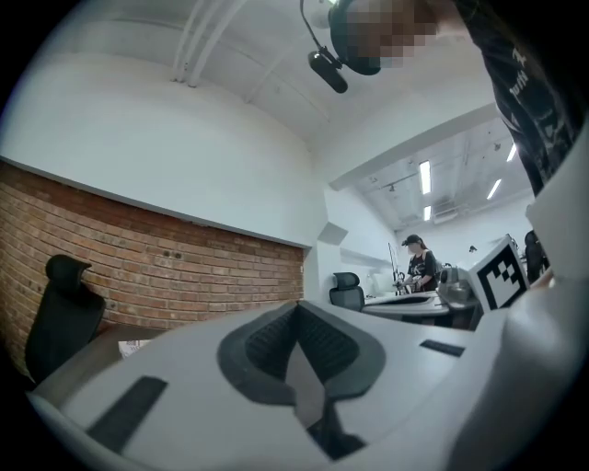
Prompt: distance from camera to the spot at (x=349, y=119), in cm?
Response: It's about 136.5 centimetres away.

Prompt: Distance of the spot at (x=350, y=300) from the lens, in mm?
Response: Maybe 1162 millimetres.

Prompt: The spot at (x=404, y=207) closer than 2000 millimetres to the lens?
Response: Nope.

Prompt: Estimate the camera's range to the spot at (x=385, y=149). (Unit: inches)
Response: It's roughly 39.6 inches from the lens.

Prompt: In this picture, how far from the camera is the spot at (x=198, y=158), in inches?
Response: 30.0 inches.

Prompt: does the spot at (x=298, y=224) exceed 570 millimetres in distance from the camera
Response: Yep.

